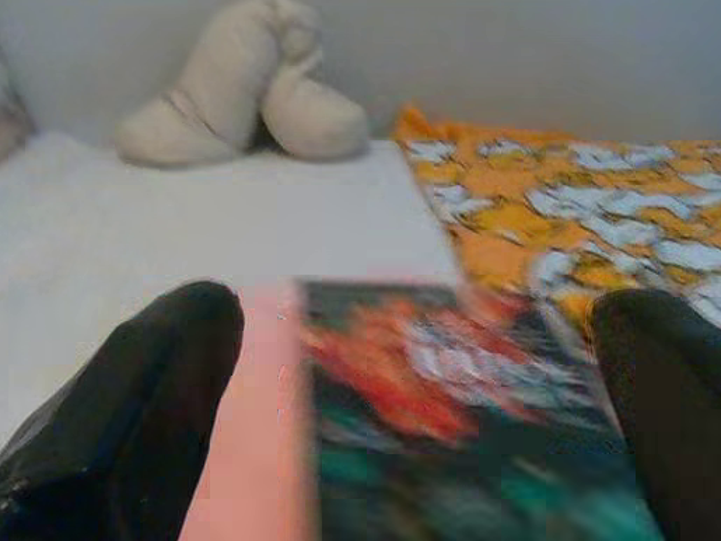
- Is the spot at pixel (412, 139) at less than 90 inches from the camera?
- yes
- Is the spot at pixel (487, 499) at less than 6 inches from the camera?
- no
- Is the spot at pixel (231, 157) at less than 60 inches from the camera?
- yes
- Is the spot at pixel (521, 146) at less than 30 inches from the camera?
- no
- Is the spot at pixel (160, 111) at less than 94 inches from the camera?
- yes
- Is the spot at pixel (214, 30) at less than 80 inches from the camera?
- yes
- How much is the distance from the spot at pixel (161, 363) to the spot at pixel (160, 111)?
- around 42.8 inches
